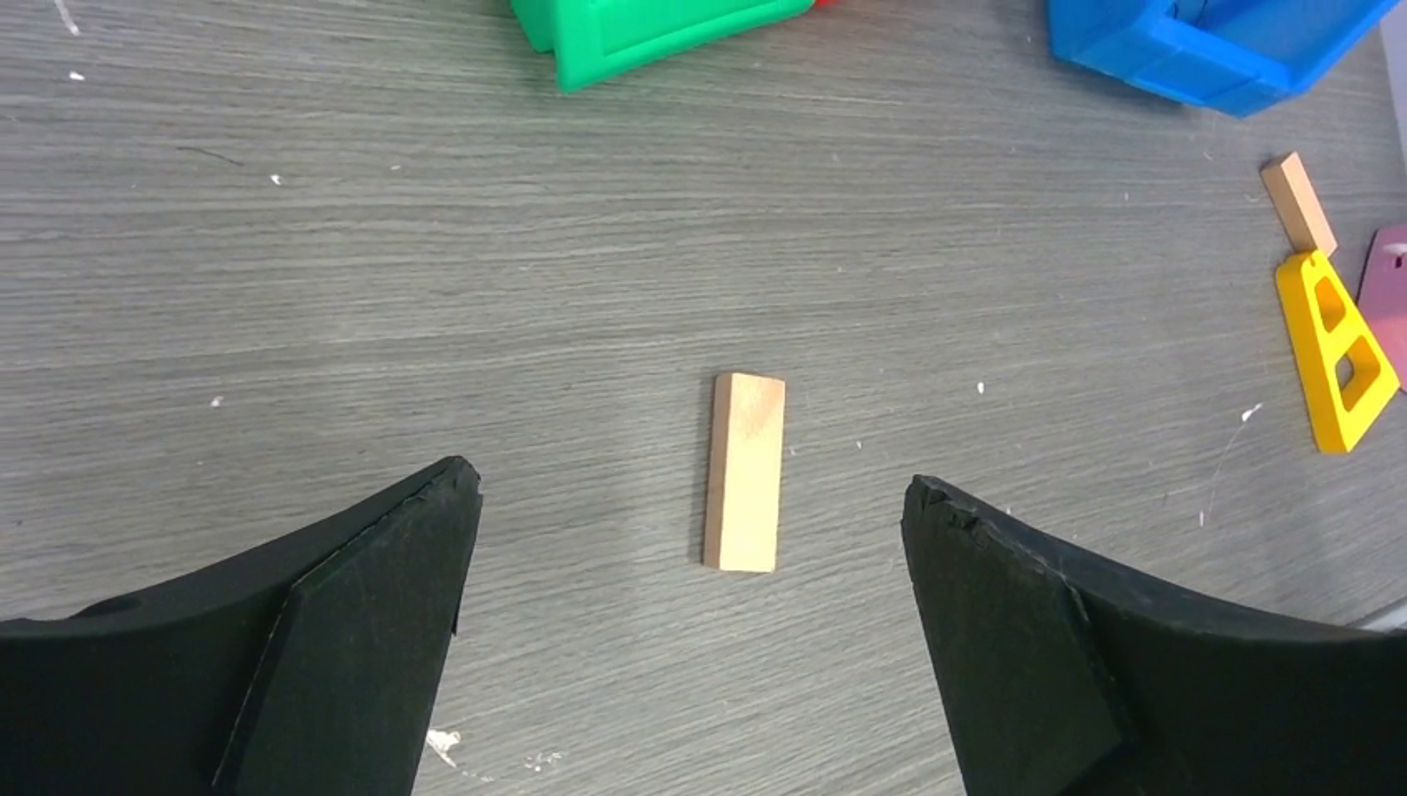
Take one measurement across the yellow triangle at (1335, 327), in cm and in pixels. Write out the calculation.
True span ≈ 12.8 cm
Edges: (1317, 251), (1362, 434)
Span in pixels = √((1362 - 1317)² + (434 - 251)²) = 188 px
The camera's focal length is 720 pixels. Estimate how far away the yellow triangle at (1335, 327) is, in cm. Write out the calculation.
Depth = focal length × true span / span in pixels = 720 × 12.8 / 188 = 49.0 cm
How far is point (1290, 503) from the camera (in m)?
0.459
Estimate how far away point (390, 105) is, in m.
0.244
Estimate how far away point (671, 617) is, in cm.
26.9
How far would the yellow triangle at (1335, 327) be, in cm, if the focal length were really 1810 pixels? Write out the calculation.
Depth = focal length × true span / span in pixels = 1810 × 12.8 / 188 = 123.2 cm
